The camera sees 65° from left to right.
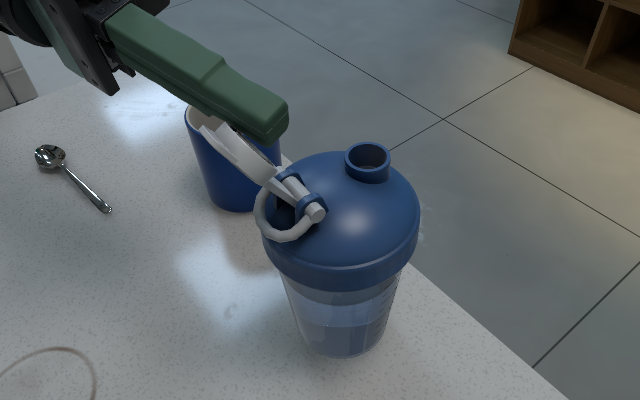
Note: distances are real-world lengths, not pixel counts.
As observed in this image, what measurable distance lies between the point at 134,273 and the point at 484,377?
0.971ft

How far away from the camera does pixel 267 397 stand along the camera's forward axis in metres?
0.357

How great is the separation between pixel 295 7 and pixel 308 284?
109.35 inches

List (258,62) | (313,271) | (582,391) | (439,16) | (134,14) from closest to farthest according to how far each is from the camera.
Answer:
1. (134,14)
2. (313,271)
3. (582,391)
4. (258,62)
5. (439,16)

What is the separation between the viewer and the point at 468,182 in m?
1.793

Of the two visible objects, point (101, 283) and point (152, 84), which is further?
point (152, 84)

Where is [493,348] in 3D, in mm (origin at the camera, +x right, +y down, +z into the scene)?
(129, 111, 375)

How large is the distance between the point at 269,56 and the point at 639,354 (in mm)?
1922

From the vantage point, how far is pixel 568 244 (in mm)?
1581

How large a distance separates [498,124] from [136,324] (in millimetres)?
1871

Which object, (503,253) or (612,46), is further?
(612,46)

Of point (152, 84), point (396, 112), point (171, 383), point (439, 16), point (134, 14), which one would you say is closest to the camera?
point (134, 14)

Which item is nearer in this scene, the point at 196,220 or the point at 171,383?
the point at 171,383

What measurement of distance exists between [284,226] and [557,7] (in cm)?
259.2

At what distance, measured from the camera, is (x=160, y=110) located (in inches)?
23.90

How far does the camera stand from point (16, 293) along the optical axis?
42.8 cm

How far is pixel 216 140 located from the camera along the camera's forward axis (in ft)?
0.700

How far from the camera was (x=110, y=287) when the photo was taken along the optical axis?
42.9 cm

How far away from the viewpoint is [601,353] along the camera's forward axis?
4.350 feet

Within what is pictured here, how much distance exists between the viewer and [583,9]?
7.860 ft

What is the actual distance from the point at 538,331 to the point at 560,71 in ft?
4.345

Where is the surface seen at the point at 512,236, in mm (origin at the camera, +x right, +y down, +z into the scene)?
(616, 117, 1613)

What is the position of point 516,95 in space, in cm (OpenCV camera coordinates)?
(83.7, -44.5, 214.8)
